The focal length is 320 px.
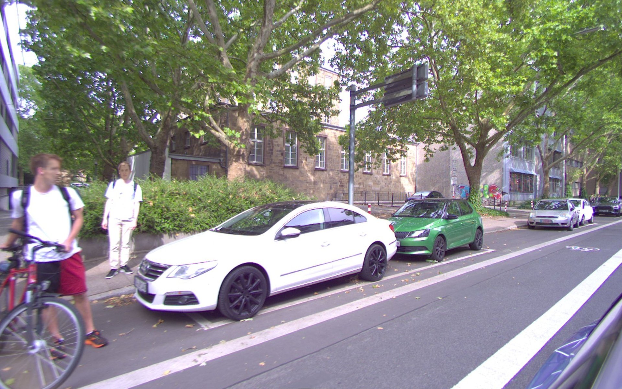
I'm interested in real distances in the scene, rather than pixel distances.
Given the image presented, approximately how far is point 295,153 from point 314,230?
25261mm

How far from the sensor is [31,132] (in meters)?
60.7

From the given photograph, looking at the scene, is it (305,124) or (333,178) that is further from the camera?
(333,178)

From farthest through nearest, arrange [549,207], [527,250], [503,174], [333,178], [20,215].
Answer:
1. [503,174]
2. [333,178]
3. [549,207]
4. [527,250]
5. [20,215]

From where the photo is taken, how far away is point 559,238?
11152 millimetres

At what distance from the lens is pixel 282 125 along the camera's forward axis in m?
28.1

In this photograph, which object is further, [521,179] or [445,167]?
[445,167]

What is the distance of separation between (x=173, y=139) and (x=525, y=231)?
31.5 metres

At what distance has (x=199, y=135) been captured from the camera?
8.71 meters

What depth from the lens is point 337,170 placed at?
32593 mm

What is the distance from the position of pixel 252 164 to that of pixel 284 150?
336 cm

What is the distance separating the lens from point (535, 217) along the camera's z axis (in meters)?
15.3

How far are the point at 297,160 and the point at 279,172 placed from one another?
231cm

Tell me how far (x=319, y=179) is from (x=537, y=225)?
1842 centimetres

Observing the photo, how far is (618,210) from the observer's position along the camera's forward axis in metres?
26.2

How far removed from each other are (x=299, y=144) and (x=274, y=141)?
106 inches

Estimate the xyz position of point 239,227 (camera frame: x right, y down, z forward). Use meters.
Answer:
(-0.99, 0.52, 4.73)

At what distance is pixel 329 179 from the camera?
31.9m

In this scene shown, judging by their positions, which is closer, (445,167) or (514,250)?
(514,250)

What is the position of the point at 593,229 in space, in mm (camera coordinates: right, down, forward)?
(13001, 1669, 14556)

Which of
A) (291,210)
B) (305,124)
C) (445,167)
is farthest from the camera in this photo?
(445,167)

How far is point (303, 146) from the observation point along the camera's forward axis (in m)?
29.7

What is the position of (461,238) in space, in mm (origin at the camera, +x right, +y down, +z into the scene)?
(3987, 1168, 8280)
